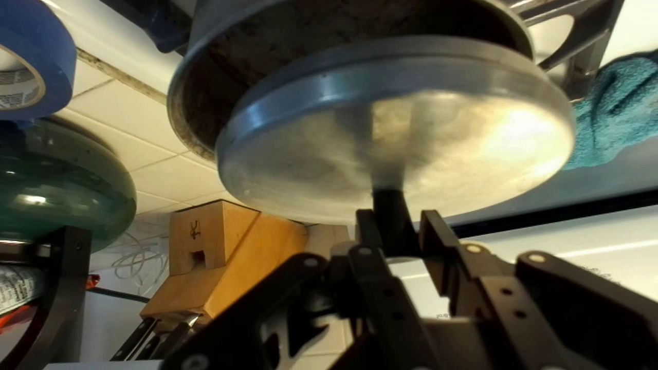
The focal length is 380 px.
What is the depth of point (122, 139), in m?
0.334
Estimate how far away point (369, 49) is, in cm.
11.5
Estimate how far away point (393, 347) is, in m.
0.076
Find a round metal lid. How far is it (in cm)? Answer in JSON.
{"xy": [433, 117], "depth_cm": 12.0}
